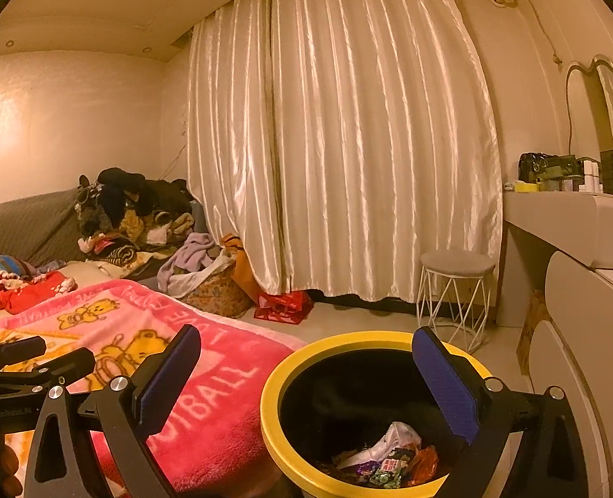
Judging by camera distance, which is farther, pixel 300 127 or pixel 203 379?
pixel 300 127

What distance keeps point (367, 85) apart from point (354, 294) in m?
1.26

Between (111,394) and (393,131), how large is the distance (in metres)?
1.44

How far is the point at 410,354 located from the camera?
336 mm

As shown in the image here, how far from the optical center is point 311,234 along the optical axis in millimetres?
1567

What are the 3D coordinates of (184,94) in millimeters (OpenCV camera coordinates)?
(-1227, -1567, 2094)

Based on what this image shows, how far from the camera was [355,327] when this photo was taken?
55.23 inches

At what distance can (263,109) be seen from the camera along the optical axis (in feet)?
4.83

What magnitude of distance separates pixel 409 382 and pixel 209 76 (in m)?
2.33

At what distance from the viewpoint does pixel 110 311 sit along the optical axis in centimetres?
54.3

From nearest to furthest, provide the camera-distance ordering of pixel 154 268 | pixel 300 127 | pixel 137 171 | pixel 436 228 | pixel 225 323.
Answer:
1. pixel 225 323
2. pixel 436 228
3. pixel 300 127
4. pixel 154 268
5. pixel 137 171

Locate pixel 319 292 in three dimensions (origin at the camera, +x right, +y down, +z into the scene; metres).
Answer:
(0.086, 0.287, 1.728)

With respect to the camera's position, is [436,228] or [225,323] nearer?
[225,323]

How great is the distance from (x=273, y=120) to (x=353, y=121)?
0.53m

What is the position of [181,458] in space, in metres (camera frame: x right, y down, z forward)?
(-0.128, 0.212, 0.179)

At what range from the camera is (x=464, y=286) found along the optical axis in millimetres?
1077

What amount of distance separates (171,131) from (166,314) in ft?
8.10

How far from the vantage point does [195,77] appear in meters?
1.76

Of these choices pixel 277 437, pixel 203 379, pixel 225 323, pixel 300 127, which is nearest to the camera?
pixel 277 437

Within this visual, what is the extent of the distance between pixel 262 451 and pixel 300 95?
167.8 cm

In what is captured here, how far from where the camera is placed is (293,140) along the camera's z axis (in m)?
1.48

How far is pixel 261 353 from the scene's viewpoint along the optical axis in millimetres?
382

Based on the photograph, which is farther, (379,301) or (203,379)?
(379,301)
